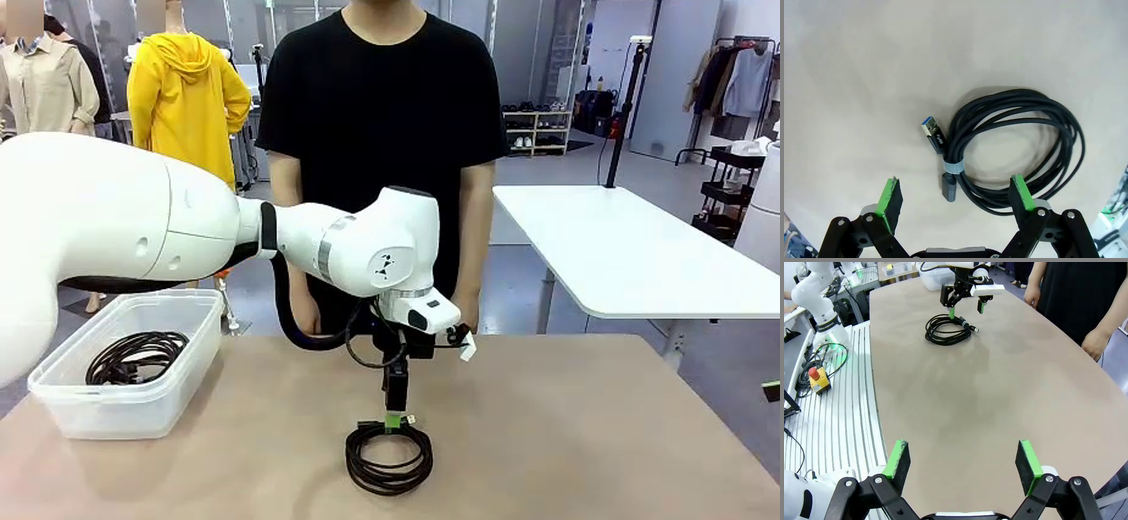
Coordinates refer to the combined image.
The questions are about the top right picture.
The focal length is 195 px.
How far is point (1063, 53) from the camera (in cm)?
14.8
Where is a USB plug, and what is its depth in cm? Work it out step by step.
Location: (934, 134)
Edges: (925, 119), (943, 150)
Span in pixels = √((943 - 925)² + (150 - 119)²) = 36 px
Actual span ≈ 3.1 cm
Depth = focal length × actual span / span in pixels = 195 × 3.1 / 36 = 16.8 cm
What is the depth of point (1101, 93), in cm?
17.0
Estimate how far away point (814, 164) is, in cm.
17.9
